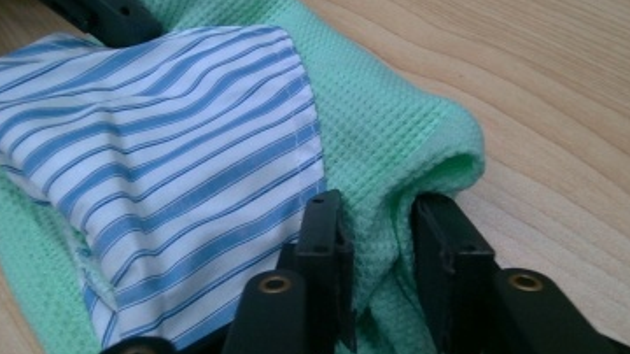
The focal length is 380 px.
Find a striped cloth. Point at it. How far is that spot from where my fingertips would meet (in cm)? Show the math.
Where the fingertips would meet: at (374, 218), depth ≈ 11.2 cm
Striped cloth: at (153, 135), depth ≈ 9.6 cm
Forward = object depth − fingertip depth = 9.6 − 11.2 = -1.6 cm
Right of the fingertips ≈ -5.7 cm
Down from the fingertips ≈ -2.2 cm
Total distance = √(forward² + right² + down²) = √((-1.6)² + (-5.7)² + (-2.2)²) = 6.3 cm
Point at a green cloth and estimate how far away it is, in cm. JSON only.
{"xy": [403, 144], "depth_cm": 9.1}
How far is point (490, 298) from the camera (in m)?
0.07
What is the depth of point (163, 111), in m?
0.10
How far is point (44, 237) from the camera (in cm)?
9.7
